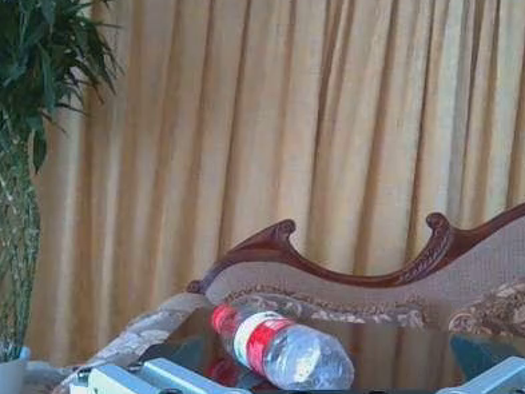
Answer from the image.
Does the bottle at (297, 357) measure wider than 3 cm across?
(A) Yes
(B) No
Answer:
(A)
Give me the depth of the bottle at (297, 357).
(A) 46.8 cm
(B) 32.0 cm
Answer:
(A)
